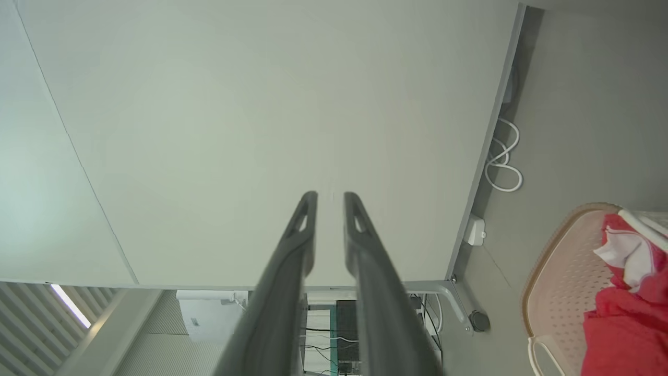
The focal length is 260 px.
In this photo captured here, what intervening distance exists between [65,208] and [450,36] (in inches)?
48.19

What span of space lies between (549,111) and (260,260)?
925 mm

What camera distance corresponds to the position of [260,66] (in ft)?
1.956

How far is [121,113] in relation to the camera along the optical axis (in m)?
0.633

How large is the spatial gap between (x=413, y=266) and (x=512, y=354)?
1.205ft

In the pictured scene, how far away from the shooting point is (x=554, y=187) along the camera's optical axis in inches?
22.02

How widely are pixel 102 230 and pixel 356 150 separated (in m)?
0.880

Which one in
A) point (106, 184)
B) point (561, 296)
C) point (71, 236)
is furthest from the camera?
point (71, 236)

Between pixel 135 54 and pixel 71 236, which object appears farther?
pixel 71 236

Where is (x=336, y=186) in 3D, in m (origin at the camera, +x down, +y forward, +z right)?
(0.002, 0.754, 0.014)

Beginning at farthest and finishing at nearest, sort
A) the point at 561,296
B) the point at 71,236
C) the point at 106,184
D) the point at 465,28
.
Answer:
the point at 71,236 → the point at 106,184 → the point at 465,28 → the point at 561,296

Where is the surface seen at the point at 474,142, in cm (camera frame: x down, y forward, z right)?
(-11.8, 69.7, 39.2)

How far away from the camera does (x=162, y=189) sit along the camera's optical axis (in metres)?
0.747

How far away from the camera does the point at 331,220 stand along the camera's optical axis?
2.673 feet

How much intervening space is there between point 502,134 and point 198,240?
1.007 metres

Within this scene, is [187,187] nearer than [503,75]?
No

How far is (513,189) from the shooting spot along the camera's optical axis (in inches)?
27.07

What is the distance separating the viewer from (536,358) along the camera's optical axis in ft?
1.327

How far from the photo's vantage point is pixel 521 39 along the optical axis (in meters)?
0.640

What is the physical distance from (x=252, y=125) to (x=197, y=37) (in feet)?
0.732

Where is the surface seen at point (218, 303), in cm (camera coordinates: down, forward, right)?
(54.3, 115.8, -52.0)

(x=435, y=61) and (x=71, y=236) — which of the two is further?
(x=71, y=236)

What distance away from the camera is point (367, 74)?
2.001ft
